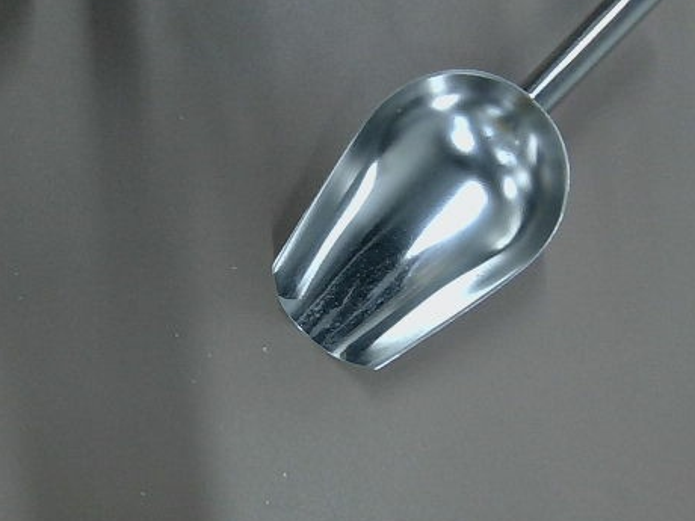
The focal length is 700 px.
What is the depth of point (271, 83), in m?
0.344
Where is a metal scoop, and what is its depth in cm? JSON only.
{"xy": [443, 201], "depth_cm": 32.2}
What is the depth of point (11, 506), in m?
0.343
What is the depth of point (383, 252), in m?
0.324
